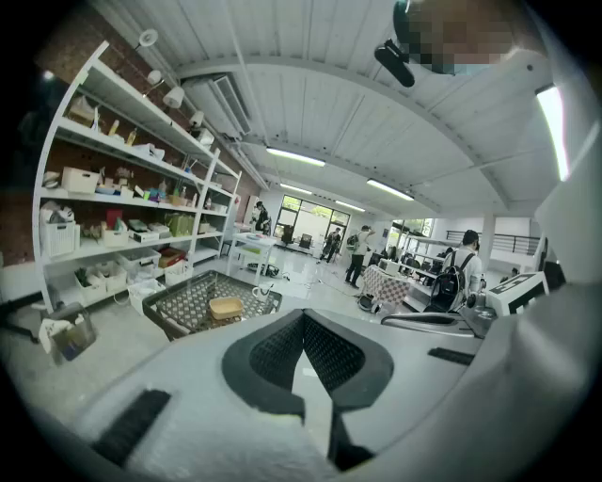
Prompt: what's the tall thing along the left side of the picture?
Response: a white shelving unit full of stuff

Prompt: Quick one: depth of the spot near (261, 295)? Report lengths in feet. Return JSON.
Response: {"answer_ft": 3}

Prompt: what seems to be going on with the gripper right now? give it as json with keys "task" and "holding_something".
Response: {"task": "unclear, the gripper is just pointed out into a room with shelves and people", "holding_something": false}

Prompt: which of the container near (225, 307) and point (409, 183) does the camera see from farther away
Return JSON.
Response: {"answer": "point (409, 183)"}

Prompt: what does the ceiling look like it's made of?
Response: it looks like white-painted metal panels with metal beams.

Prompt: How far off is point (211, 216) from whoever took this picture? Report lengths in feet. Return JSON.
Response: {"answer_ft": 9}

